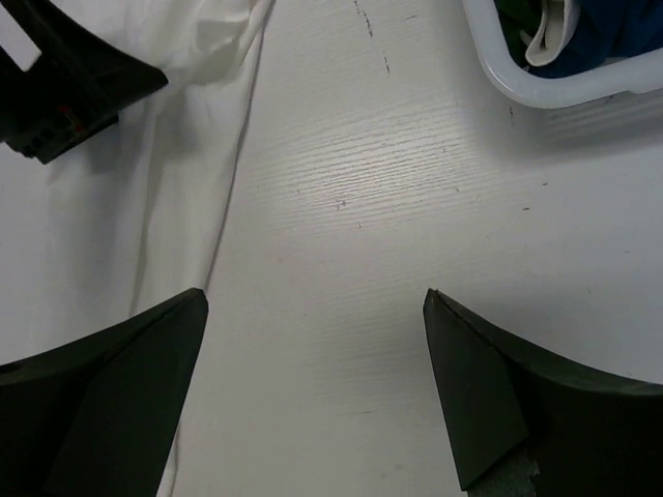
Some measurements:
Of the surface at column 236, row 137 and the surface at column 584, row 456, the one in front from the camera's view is the surface at column 584, row 456.
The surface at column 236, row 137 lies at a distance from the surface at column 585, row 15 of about 266 millimeters.
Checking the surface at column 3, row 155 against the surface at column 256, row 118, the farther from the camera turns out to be the surface at column 3, row 155.
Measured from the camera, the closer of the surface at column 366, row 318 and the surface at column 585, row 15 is the surface at column 585, row 15.
